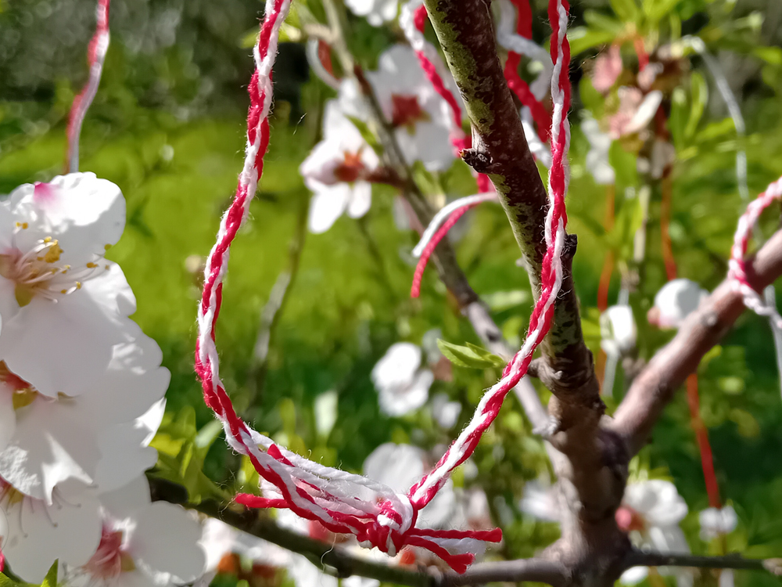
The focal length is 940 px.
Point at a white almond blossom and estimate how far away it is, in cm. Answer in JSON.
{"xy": [49, 274], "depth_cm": 14.9}
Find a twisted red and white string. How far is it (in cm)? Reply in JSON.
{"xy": [279, 463], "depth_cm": 12.3}
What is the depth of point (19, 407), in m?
0.147
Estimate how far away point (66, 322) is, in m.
0.144
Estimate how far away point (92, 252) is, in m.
0.151
